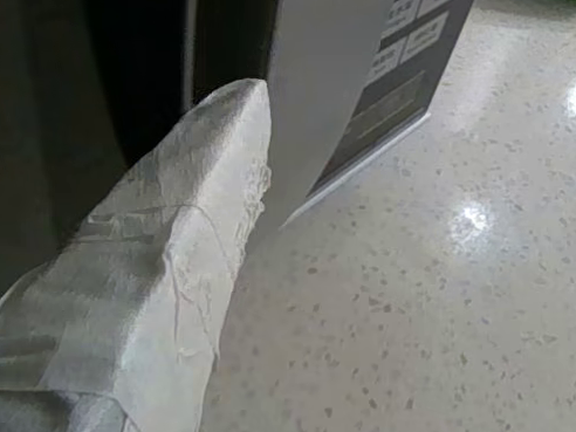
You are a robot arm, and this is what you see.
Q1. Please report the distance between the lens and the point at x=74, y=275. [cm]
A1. 9.1 centimeters

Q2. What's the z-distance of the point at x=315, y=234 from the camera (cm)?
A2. 29.2 centimeters

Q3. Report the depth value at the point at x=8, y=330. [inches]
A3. 3.4 inches

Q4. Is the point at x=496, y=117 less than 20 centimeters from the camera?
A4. no

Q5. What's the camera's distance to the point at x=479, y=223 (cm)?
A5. 30.6 centimeters

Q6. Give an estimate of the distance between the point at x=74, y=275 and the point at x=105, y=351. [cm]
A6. 1.3 centimeters

